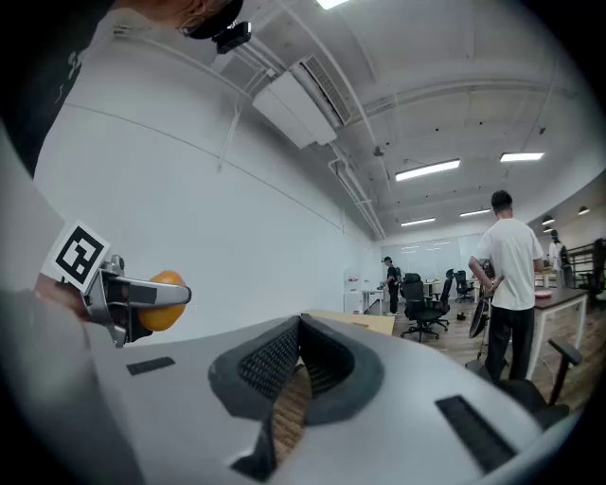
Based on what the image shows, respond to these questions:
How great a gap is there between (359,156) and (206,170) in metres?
2.786

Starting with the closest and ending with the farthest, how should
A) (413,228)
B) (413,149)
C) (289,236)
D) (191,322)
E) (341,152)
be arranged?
(191,322) < (289,236) < (341,152) < (413,149) < (413,228)

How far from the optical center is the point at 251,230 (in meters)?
1.146

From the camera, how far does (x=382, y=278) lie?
4996 mm

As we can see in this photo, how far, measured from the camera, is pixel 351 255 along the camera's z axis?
3.087 meters

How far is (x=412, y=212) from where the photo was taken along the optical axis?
14.429 feet

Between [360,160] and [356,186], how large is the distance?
0.893 meters

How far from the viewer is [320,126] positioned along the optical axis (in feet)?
4.303

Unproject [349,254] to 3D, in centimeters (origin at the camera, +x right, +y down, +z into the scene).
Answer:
(99.7, 23.5, 297.6)

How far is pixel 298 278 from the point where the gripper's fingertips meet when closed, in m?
1.505

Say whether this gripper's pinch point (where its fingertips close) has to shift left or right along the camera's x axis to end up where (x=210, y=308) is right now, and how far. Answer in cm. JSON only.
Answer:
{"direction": "left", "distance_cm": 60.5}

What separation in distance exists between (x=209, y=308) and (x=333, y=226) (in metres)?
2.143

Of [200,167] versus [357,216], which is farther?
[357,216]

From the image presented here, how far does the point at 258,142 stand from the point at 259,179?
0.446m

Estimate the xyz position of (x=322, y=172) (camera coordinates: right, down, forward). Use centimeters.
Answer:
(34.0, -126.5, 239.4)

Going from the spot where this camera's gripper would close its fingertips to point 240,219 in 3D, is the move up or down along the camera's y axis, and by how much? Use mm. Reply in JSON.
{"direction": "up", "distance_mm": 245}

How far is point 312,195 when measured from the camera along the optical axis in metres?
2.026

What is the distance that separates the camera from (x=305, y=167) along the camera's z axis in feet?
6.402

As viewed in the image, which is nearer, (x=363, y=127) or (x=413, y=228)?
(x=363, y=127)

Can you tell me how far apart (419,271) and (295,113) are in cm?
563.5

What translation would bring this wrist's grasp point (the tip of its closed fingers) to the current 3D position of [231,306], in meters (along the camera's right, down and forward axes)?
(-0.511, 0.401, 0.811)

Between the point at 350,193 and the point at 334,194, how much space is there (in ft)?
1.065

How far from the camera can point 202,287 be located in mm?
781

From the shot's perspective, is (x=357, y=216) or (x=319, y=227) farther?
(x=357, y=216)

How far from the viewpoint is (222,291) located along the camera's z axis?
0.882m

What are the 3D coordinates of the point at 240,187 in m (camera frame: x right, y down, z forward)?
(-0.528, -0.470, 1.088)

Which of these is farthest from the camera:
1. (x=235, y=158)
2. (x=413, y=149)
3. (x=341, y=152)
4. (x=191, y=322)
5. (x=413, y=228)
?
(x=413, y=228)
